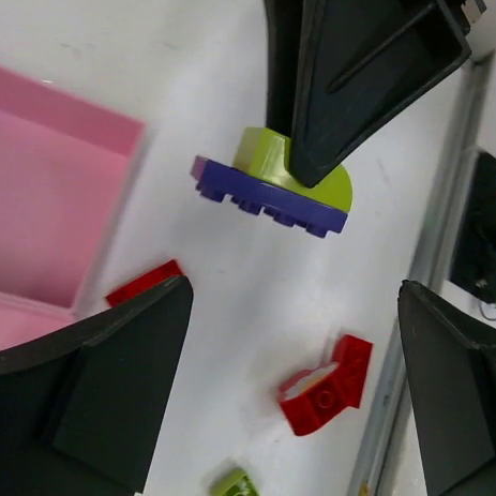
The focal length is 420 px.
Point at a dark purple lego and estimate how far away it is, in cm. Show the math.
Location: (290, 209)
Edge pixels: (192, 173), (342, 228)
Span in pixels = √((342 − 192)² + (228 − 173)²) = 160 px
Actual span ≈ 6.6 cm
Distance = focal length × actual span / span in pixels = 420 × 6.6 / 160 = 17.3 cm
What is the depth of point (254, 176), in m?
0.16
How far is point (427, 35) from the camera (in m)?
0.16
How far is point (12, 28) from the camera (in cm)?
36.0
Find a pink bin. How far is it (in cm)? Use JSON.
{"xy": [47, 153], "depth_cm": 34.8}
